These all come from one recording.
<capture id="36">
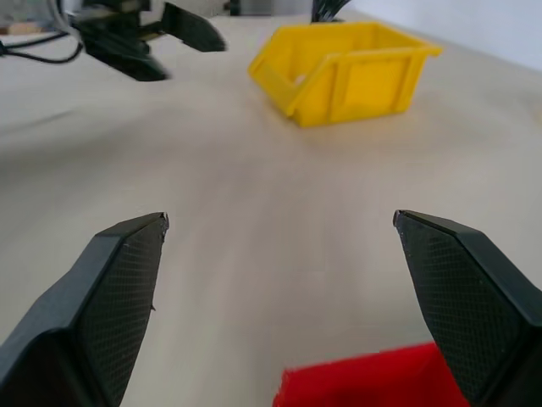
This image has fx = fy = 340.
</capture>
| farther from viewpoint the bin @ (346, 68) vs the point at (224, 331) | bin @ (346, 68) |
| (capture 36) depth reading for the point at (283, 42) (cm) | 40.4 |
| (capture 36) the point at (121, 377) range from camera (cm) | 6.8 |
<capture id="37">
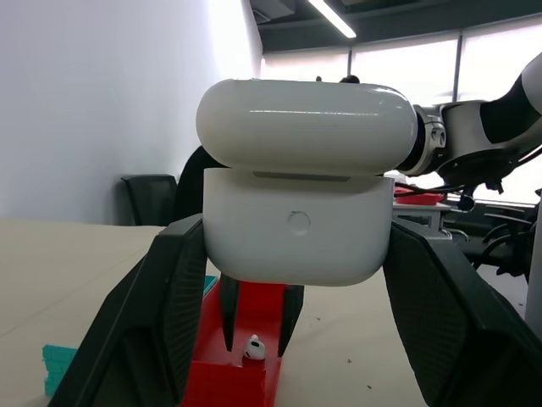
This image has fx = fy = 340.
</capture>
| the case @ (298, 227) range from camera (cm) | 8.6 |
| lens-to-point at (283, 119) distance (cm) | 7.2 |
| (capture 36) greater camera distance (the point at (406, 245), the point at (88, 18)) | point at (88, 18) |
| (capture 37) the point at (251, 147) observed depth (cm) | 7.5 |
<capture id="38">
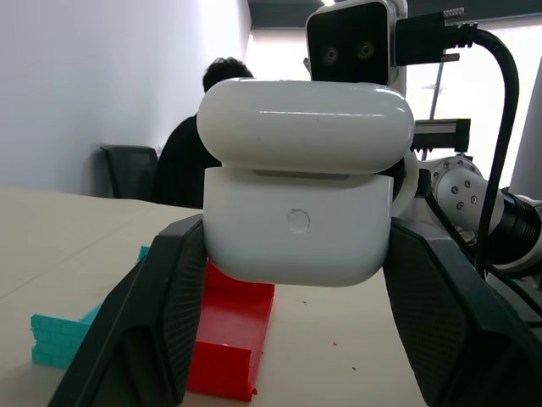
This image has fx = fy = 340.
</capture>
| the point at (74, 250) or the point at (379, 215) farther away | point at (74, 250) |
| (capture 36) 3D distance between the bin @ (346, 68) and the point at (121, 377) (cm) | 32.9 |
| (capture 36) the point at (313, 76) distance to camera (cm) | 32.0 |
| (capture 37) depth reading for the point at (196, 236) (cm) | 8.6 |
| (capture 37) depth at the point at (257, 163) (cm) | 7.8 |
